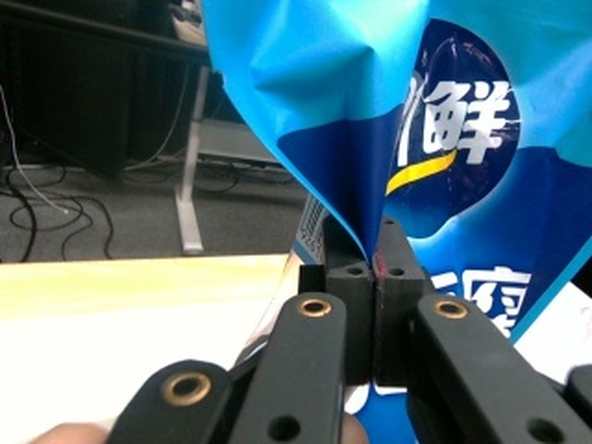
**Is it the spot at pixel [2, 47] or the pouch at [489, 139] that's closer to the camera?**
the pouch at [489, 139]

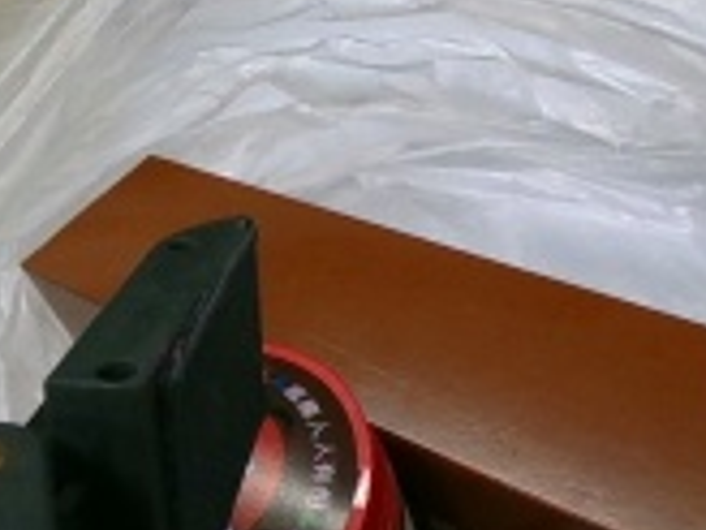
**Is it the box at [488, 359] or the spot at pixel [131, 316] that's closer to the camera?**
the spot at pixel [131, 316]

